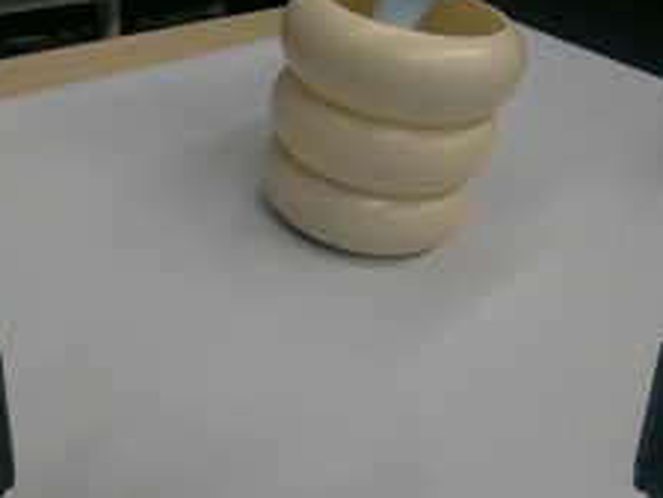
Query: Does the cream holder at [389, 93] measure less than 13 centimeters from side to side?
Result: Yes
